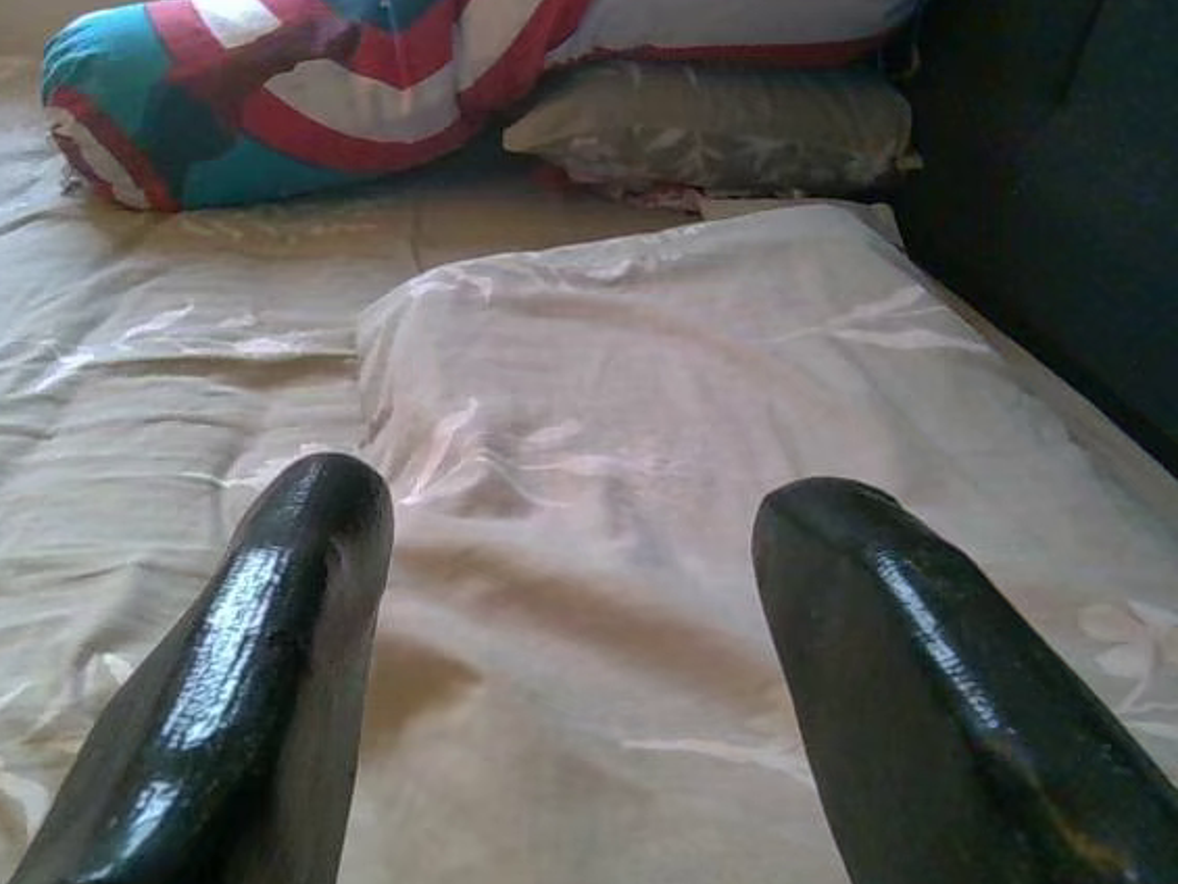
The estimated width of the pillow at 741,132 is 11 cm.
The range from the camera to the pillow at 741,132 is 82 cm.
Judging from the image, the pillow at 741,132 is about 40 cm long.
